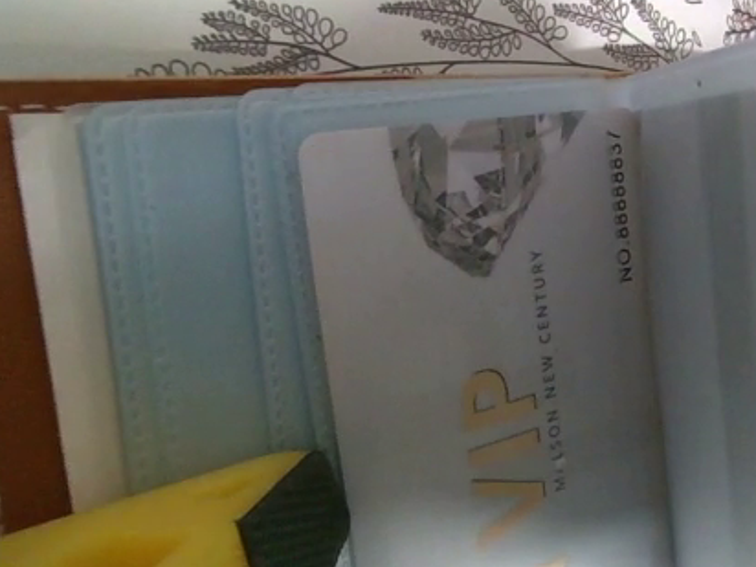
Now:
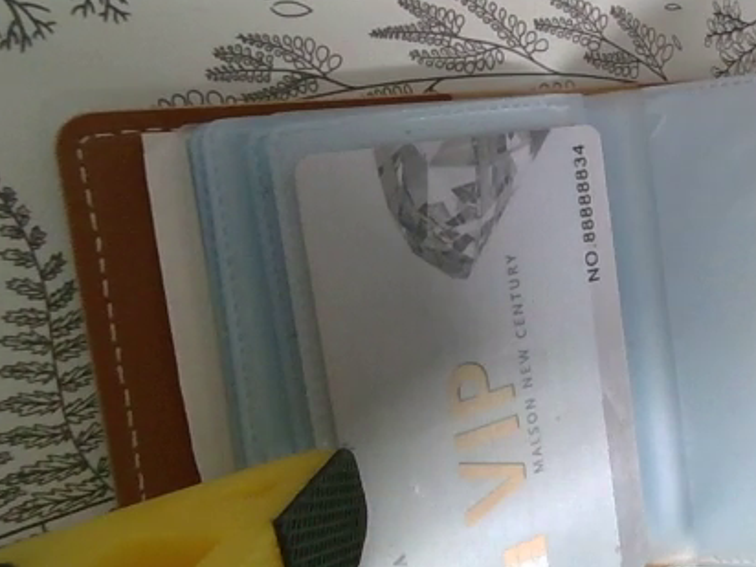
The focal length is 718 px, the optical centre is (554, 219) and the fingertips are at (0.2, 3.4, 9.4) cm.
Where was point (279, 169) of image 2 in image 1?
[281, 149]
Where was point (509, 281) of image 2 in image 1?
[533, 280]
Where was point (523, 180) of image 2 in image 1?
[553, 169]
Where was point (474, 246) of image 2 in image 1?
[496, 241]
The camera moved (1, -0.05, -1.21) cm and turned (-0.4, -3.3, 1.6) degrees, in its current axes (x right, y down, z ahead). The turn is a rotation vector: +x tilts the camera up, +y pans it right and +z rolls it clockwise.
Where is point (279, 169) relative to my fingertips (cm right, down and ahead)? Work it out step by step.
Match in image 1: (281, 149)
Lens distortion: small
Corrected for the turn = (281, 149) rotated by (0.4, 3.3, -1.6) degrees = (325, 152)
Disparity in x = 325 − 279 = 46 px
Pixels from centre = 325 − 554 = -229 px
Depth = (focal length × move right − pixels from centre × move ahead) ÷ disparity = (718 × 1 − (-229) × (-1.21)) ÷ 46 = (718 − 277.09) ÷ 46 = 440.91 ÷ 46 = 9.6 cm
Right of the camera = (x − centre x) × depth ÷ focal length = (279 − 554) × 9.6 ÷ 718 = -3.7 cm
Down from the camera = (y − centre y) × depth ÷ focal length = (169 − 219) × 9.6 ÷ 718 = -0.7 cm
From the fingertips = (right, down, depth) − fingertips = (-3.7, -0.7, 9.6) − (0.2, 3.4, 9.4) = (-3.9, -4.1, 0.2) cm
Between the fingers? no
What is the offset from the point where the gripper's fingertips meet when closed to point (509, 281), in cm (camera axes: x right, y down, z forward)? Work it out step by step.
Match in image 1: (533, 280)
Lens distortion: small
Corrected for the turn = (533, 280) rotated by (0.4, 3.3, -1.6) degrees = (576, 275)
Disparity in x = 576 − 509 = 67 px
Pixels from centre = 576 − 554 = 22 px
Depth = (focal length × move right − pixels from centre × move ahead) ÷ disparity = (718 × 1 − 22 × (-1.21)) ÷ 67 = (718 − (-26.62)) ÷ 67 = 744.62 ÷ 67 = 11.1 cm
Right of the camera = (x − centre x) × depth ÷ focal length = (509 − 554) × 11.1 ÷ 718 = -0.7 cm
Down from the camera = (y − centre y) × depth ÷ focal length = (281 − 219) × 11.1 ÷ 718 = 1.0 cm
From the fingertips = (right, down, depth) − fingertips = (-0.7, 1.0, 11.1) − (0.2, 3.4, 9.4) = (-0.9, -2.4, 1.7) cm
Between the fingers? no
